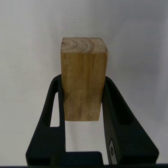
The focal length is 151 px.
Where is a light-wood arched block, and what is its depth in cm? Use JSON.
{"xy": [82, 79], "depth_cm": 10.3}
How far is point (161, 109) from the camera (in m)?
0.17
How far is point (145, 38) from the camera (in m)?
0.13
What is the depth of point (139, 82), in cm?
15.3
